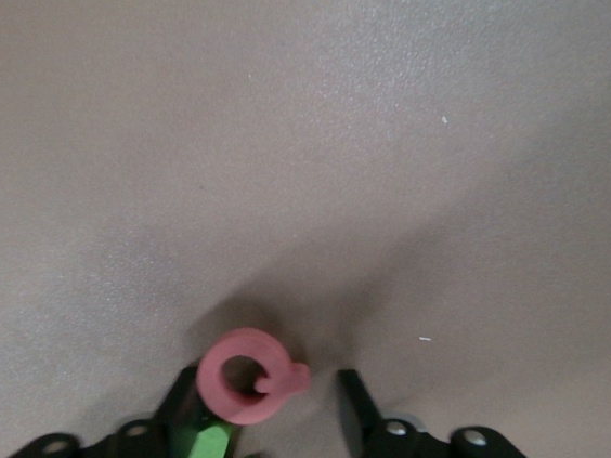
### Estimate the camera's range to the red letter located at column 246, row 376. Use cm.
Somewhere near 15.3 cm.

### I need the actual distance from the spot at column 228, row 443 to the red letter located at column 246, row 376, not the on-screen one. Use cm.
Around 2.9 cm, point to point.

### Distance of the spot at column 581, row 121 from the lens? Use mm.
140 mm or so.

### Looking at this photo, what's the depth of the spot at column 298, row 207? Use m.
The depth is 0.146 m.

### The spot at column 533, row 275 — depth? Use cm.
About 14.6 cm from the camera.

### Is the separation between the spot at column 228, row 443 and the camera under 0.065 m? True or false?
False.

